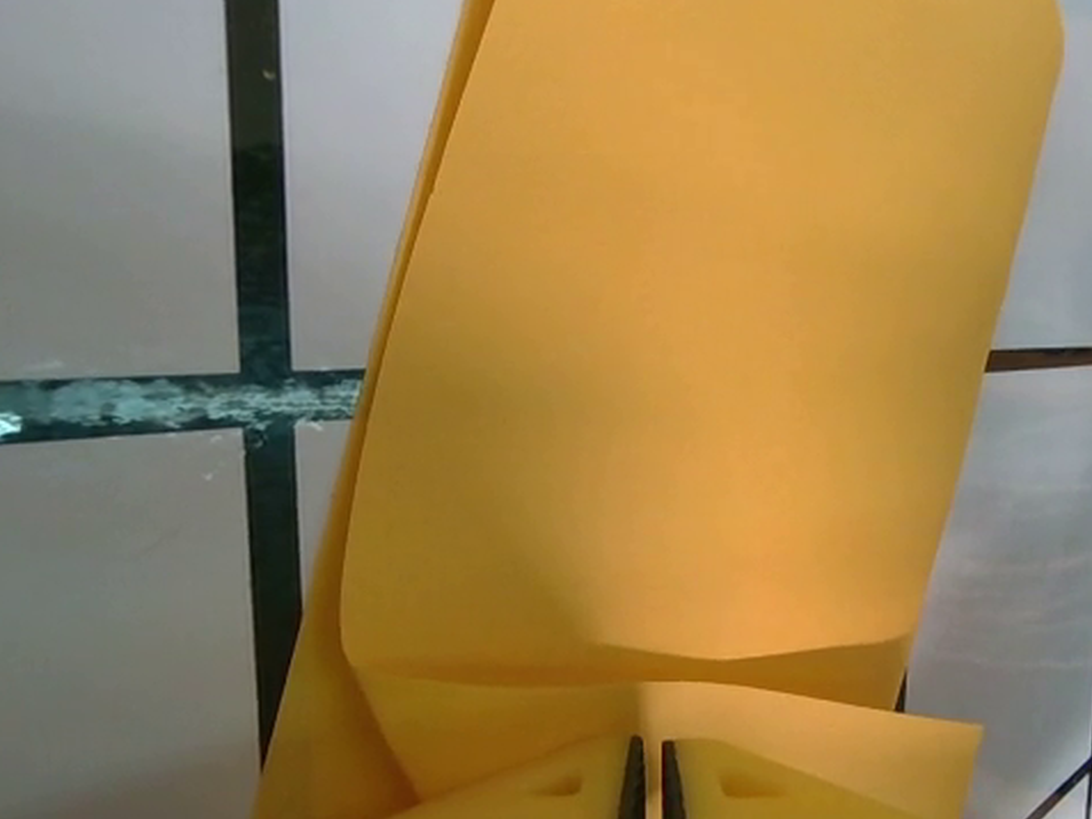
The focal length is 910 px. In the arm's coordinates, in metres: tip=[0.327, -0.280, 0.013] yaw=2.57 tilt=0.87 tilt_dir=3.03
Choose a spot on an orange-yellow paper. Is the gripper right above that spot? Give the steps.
Orange-yellow paper: at (660, 431)
Spot straight below the gripper: (608, 758)
Offset right in the picture ≈ 0.007 m
Offset up in the picture ≈ 0.035 m
Picture right, in the arm's axes = (cos(yaw), sin(yaw)) = (cos(2.57), sin(2.57)) = (-0.841, 0.541)
Picture up, in the arm's axes = (-sin(yaw), cos(yaw)) = (-0.541, -0.841)
Move = offset right × picture right + offset up × picture up = 0.007 × (-0.841, 0.541) + 0.035 × (-0.541, -0.841) = (-0.025, -0.026) m
Target = tip + move = (0.327, -0.280) + (-0.025, -0.026) = (0.302, -0.306) m
Distance to move = √((-0.025)² + (-0.026)²) = 0.036 m
Lined up (within 0.02 m)? 0.036 ≥ 0.02, so no
